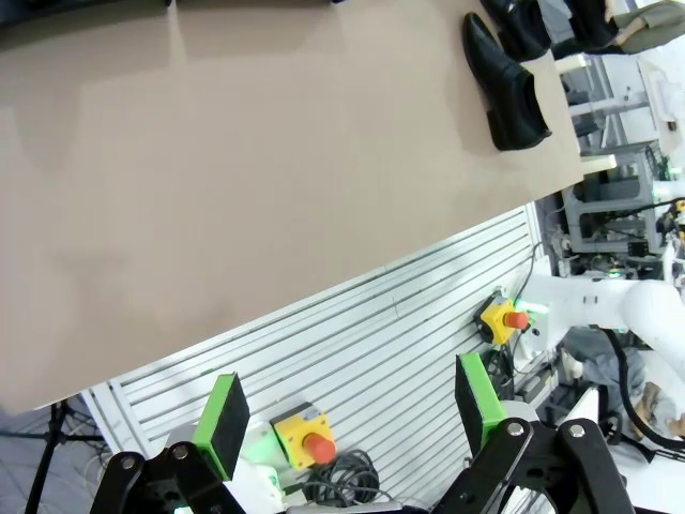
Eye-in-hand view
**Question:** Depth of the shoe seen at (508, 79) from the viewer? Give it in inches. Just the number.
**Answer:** 21.9

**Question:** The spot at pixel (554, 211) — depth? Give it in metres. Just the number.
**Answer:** 2.477

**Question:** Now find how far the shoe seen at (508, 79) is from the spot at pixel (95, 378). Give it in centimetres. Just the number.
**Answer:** 71.0

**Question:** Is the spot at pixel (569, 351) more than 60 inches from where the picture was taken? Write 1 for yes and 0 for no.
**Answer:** 1

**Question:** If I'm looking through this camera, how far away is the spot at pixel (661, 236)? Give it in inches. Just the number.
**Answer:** 74.1

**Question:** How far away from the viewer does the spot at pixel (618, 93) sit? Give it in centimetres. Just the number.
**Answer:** 307.1

